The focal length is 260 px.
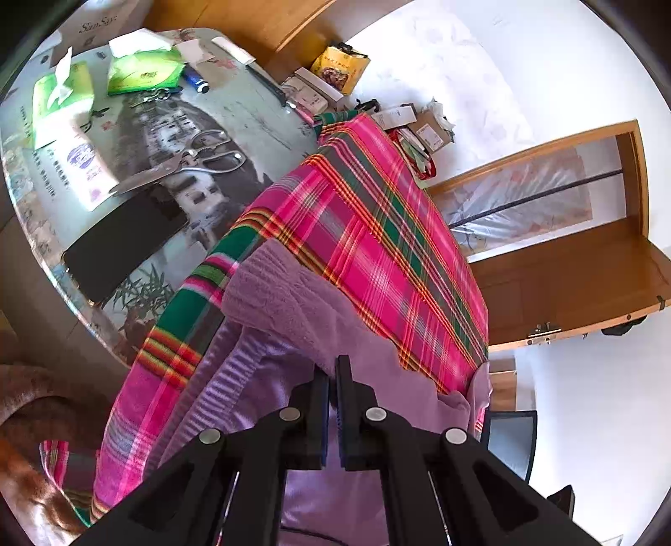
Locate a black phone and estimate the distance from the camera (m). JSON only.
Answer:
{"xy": [122, 244], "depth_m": 0.211}

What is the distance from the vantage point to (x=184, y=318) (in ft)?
0.53

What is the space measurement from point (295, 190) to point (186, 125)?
0.800 ft

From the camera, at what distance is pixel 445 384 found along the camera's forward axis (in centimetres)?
42.3

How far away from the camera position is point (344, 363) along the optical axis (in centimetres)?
11.7

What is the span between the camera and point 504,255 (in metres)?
1.67

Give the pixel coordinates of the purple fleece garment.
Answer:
[294,303]

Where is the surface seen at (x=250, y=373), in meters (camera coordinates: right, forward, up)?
(-0.055, 0.160, -0.052)

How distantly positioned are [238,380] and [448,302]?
467mm

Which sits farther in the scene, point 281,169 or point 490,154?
point 490,154

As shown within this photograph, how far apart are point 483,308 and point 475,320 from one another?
0.16 metres

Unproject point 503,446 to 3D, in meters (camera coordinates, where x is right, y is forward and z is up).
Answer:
(0.904, 0.963, -0.801)

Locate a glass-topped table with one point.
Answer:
[252, 114]

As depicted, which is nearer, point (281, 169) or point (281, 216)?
point (281, 216)

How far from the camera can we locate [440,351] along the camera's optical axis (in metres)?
0.43

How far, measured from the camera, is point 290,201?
250 mm

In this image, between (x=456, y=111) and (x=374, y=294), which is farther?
(x=456, y=111)

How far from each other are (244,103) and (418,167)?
86.1 centimetres

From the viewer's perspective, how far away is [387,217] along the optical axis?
15.12 inches

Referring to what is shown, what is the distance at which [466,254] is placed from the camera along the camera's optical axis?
1.87 m
